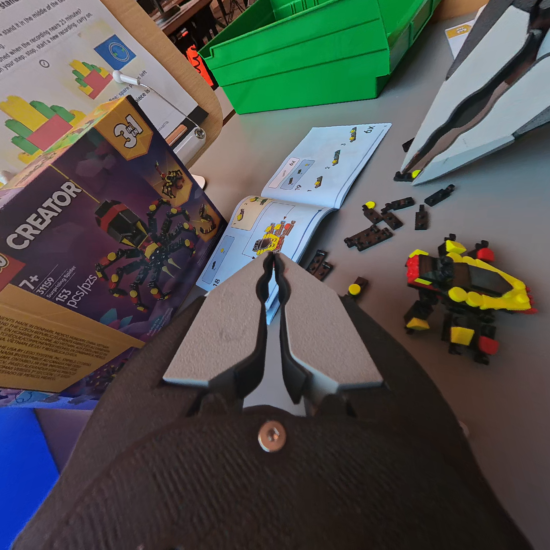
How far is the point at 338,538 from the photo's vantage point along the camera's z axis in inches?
1.48

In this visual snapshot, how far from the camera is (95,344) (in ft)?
0.57

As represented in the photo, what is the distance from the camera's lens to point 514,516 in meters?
0.10

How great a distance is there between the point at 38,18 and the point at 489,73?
37.1cm

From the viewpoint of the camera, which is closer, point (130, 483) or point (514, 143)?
point (130, 483)

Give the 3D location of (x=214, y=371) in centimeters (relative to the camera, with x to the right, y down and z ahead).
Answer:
(-1.7, 2.8, 6.7)

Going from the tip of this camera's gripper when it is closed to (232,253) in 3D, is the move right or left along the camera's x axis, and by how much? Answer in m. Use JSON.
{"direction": "left", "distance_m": 0.042}

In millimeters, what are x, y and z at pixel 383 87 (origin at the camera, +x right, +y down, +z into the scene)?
(144, -247, 304)

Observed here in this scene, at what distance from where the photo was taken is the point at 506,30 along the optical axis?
0.14 m

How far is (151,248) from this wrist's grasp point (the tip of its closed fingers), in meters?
0.11

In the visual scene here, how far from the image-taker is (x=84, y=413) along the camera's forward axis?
210 mm

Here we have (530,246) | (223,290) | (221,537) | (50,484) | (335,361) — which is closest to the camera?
(221,537)

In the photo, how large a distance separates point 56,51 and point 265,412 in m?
0.36

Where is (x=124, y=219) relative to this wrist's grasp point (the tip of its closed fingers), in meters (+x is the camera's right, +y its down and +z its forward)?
(-0.114, -0.027, 0.023)

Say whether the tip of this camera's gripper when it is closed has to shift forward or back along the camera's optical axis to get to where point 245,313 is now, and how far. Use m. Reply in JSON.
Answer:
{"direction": "back", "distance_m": 0.065}

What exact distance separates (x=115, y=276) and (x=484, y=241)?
0.26 meters

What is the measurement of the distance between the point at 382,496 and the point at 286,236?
7.14 inches

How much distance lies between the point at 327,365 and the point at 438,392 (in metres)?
0.03

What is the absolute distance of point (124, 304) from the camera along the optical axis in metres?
0.19

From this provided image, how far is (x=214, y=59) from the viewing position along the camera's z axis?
0.36 metres

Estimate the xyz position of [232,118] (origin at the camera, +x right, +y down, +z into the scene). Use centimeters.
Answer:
(-8.3, -30.2, 44.5)

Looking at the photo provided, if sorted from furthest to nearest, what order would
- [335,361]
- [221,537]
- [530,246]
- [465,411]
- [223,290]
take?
[530,246]
[465,411]
[223,290]
[335,361]
[221,537]

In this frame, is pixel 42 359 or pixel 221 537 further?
pixel 42 359

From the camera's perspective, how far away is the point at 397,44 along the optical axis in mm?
259

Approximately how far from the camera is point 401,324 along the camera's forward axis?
0.498 feet

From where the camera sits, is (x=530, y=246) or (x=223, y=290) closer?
(x=223, y=290)

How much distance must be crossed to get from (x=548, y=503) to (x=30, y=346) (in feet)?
0.90
